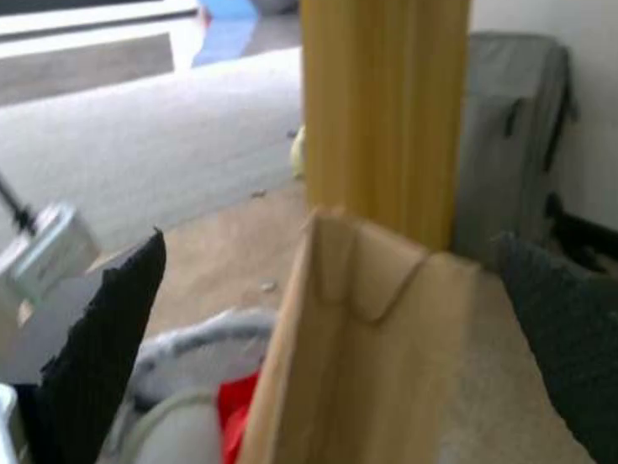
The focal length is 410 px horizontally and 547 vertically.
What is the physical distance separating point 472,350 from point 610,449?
70.4 centimetres

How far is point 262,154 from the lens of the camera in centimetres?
161.7

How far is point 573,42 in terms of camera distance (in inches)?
35.32

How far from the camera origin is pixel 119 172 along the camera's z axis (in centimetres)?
151.8

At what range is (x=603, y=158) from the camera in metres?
0.896

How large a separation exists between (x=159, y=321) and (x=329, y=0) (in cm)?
57.7

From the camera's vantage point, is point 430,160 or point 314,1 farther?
point 430,160

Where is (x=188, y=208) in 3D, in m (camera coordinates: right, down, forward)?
(-0.375, -0.055, 1.268)

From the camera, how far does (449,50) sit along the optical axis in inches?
30.97

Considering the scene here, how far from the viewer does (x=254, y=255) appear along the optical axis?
1039 millimetres

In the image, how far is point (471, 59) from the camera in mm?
969

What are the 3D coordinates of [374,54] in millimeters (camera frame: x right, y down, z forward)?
(106, -216, 671)

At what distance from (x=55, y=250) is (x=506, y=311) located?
0.804 meters

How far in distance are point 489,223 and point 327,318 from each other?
0.773 metres

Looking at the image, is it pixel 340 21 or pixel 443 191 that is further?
pixel 443 191

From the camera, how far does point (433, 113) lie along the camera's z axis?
803 millimetres

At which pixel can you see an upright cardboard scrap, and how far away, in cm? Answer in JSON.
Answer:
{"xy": [367, 367], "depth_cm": 21.1}

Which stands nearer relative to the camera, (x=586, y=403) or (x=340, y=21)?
(x=586, y=403)
